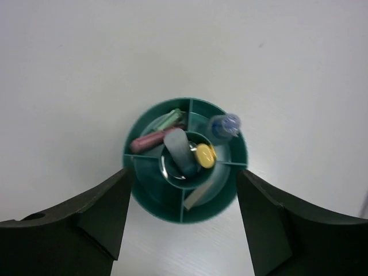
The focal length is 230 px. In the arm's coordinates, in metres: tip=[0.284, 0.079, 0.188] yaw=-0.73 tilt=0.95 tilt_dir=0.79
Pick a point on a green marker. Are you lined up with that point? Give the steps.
Green marker: at (171, 119)
Spot straight below the gripper: (178, 168)
Error right in the picture ≈ -0.009 m
Error up in the picture ≈ 0.064 m
Picture right, in the arm's axes = (cos(yaw), sin(yaw)) = (cos(-0.73), sin(-0.73)) = (0.745, -0.667)
Picture up, in the arm's axes = (-sin(yaw), cos(yaw)) = (0.667, 0.745)
Move = error right × picture right + error up × picture up = -0.009 × (0.745, -0.667) + 0.064 × (0.667, 0.745) = (0.036, 0.054) m
New position = tip + move = (0.284, 0.079) + (0.036, 0.054) = (0.320, 0.133) m
Distance to move = √(0.036² + 0.054²) = 0.065 m
Lined up (within 0.02 m)? 0.065 ≥ 0.02, so no
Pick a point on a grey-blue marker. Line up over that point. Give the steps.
Grey-blue marker: at (179, 150)
Spot straight below the gripper: (178, 168)
Error right in the picture ≈ 0.000 m
Error up in the picture ≈ 0.019 m
Picture right, in the arm's axes = (cos(yaw), sin(yaw)) = (cos(-0.73), sin(-0.73)) = (0.745, -0.667)
Picture up, in the arm's axes = (-sin(yaw), cos(yaw)) = (0.667, 0.745)
Move = error right × picture right + error up × picture up = 0.000 × (0.745, -0.667) + 0.019 × (0.667, 0.745) = (0.013, 0.014) m
New position = tip + move = (0.284, 0.079) + (0.013, 0.014) = (0.297, 0.093) m
Distance to move = √(0.013² + 0.014²) = 0.019 m
Already lined up (within 0.02 m)? 0.019 < 0.02, so yes
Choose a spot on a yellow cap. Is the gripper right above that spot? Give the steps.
Yellow cap: at (204, 155)
Spot straight below the gripper: (178, 168)
Error right in the picture ≈ 0.023 m
Error up in the picture ≈ 0.014 m
Picture right, in the arm's axes = (cos(yaw), sin(yaw)) = (cos(-0.73), sin(-0.73)) = (0.745, -0.667)
Picture up, in the arm's axes = (-sin(yaw), cos(yaw)) = (0.667, 0.745)
Move = error right × picture right + error up × picture up = 0.023 × (0.745, -0.667) + 0.014 × (0.667, 0.745) = (0.026, -0.005) m
New position = tip + move = (0.284, 0.079) + (0.026, -0.005) = (0.310, 0.074) m
Distance to move = √(0.026² + (-0.005)²) = 0.026 m
Lined up (within 0.02 m)? 0.026 ≥ 0.02, so no
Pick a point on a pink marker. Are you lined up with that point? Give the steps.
Pink marker: at (150, 140)
Spot straight below the gripper: (178, 168)
Error right in the picture ≈ -0.035 m
Error up in the picture ≈ 0.036 m
Picture right, in the arm's axes = (cos(yaw), sin(yaw)) = (cos(-0.73), sin(-0.73)) = (0.745, -0.667)
Picture up, in the arm's axes = (-sin(yaw), cos(yaw)) = (0.667, 0.745)
Move = error right × picture right + error up × picture up = -0.035 × (0.745, -0.667) + 0.036 × (0.667, 0.745) = (-0.002, 0.050) m
New position = tip + move = (0.284, 0.079) + (-0.002, 0.050) = (0.282, 0.129) m
Distance to move = √((-0.002)² + 0.050²) = 0.050 m
Lined up (within 0.02 m)? 0.050 ≥ 0.02, so no
